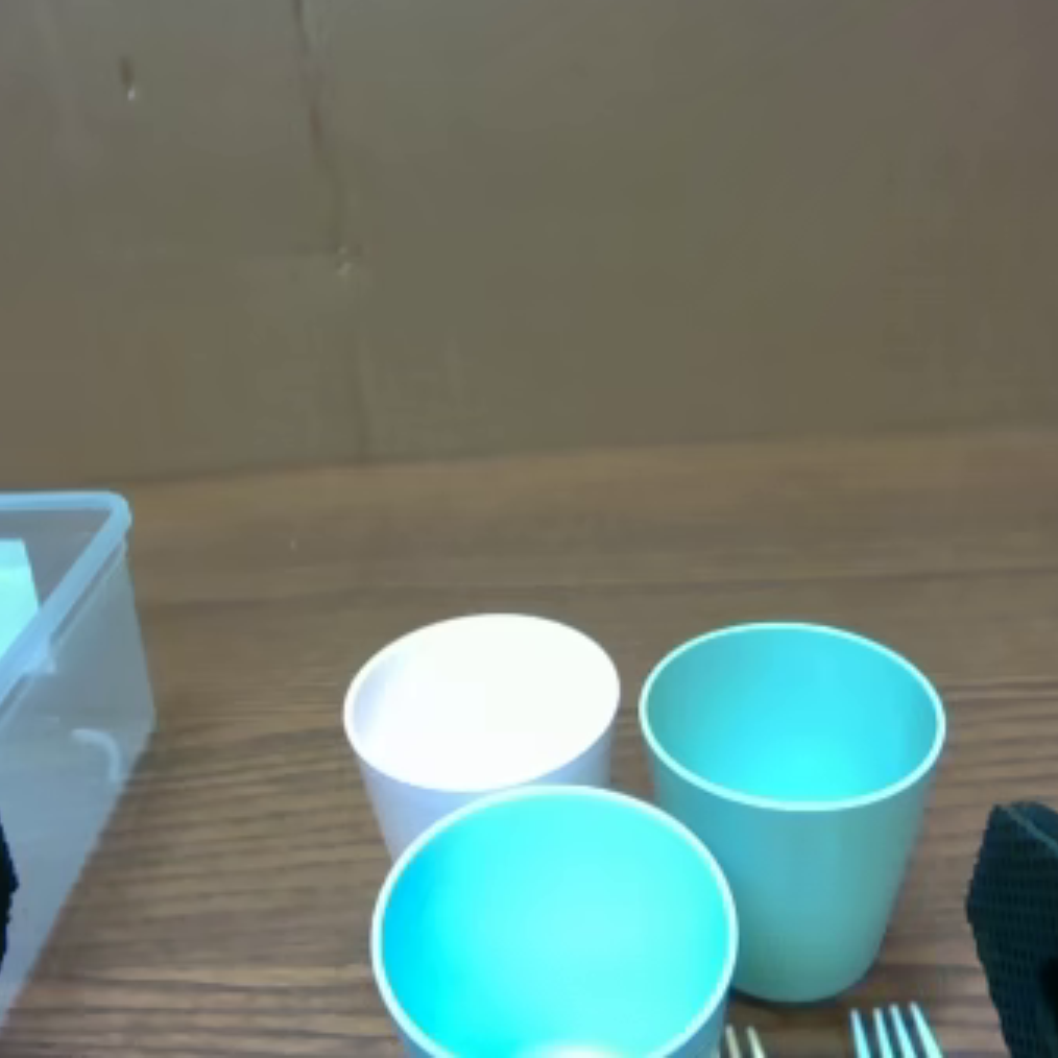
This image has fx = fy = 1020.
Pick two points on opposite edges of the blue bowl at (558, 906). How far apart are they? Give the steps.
Actual size ≈ 7.6 cm
Opposite edges: (374, 921), (734, 921)
Size in pixels = 734 − 374 = 360 px
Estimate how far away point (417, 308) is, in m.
0.596
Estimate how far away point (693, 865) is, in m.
0.224
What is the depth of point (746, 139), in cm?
54.8
